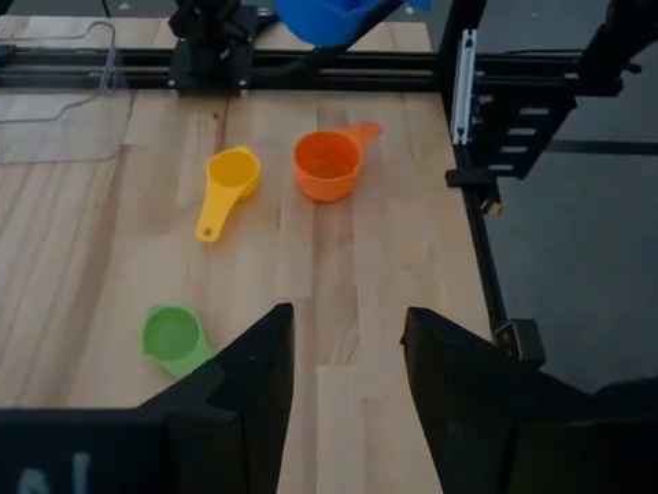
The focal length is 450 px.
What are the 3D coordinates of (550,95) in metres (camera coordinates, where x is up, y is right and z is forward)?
(0.243, 0.354, 0.721)

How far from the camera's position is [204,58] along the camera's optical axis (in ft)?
2.149

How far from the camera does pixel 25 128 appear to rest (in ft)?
1.857

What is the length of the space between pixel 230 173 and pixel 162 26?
0.386 m

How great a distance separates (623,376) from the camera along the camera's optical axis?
4.590 feet

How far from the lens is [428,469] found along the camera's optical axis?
0.427 metres

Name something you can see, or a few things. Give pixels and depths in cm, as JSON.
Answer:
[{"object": "orange cup", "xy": [326, 162], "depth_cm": 60.8}]

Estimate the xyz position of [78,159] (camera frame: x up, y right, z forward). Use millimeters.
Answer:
(122, -350, 609)

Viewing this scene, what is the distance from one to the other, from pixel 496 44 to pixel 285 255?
2243mm

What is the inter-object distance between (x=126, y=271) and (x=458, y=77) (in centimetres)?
52.6

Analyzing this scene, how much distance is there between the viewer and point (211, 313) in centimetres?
49.9

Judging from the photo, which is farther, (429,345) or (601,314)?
(601,314)

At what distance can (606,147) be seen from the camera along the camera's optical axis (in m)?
1.942

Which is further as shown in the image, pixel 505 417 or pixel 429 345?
pixel 429 345

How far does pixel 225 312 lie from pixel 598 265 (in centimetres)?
155.7

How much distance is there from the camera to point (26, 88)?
26.96 inches

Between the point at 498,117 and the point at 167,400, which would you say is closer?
the point at 167,400

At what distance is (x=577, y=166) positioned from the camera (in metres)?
1.870
